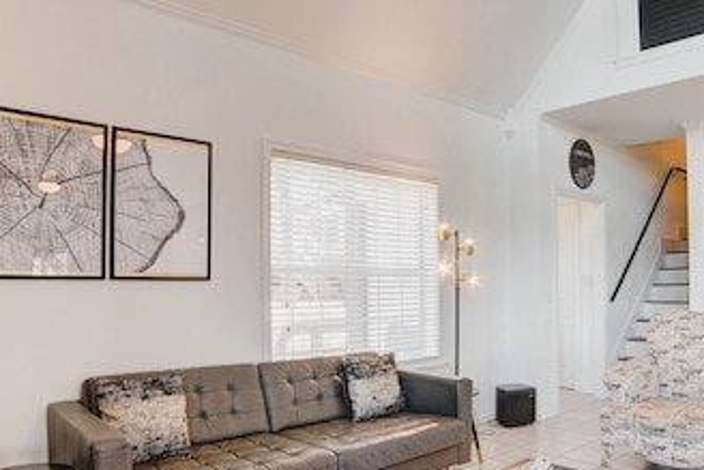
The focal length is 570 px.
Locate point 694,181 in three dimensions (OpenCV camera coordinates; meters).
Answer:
(3.27, -0.51, 5.07)

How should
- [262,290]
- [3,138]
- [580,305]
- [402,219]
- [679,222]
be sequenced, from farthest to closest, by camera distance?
[679,222]
[580,305]
[402,219]
[262,290]
[3,138]

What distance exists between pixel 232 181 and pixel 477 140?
7.94ft

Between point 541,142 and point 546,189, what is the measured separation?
1.43 feet

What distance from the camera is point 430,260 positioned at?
4693mm

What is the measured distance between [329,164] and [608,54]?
2.54m

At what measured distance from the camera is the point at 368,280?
14.2ft

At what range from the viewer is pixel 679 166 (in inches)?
298

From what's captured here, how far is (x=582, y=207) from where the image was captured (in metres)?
6.25

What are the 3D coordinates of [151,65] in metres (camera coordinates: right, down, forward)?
(-1.09, -0.93, 3.48)

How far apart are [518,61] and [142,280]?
139 inches

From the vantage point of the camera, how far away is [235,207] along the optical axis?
145 inches

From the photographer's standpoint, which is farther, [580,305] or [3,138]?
[580,305]

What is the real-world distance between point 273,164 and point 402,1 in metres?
1.44

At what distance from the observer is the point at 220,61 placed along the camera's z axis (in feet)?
12.2

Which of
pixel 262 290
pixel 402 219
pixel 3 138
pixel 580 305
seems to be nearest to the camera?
pixel 3 138

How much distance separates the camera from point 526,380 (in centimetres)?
497

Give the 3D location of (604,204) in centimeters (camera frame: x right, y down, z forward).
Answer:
(280, -33, 598)

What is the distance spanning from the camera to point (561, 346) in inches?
252

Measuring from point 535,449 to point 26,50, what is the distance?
4029 mm

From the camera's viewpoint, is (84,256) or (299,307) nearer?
(84,256)

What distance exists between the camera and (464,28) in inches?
175

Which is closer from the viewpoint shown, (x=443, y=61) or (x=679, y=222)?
(x=443, y=61)
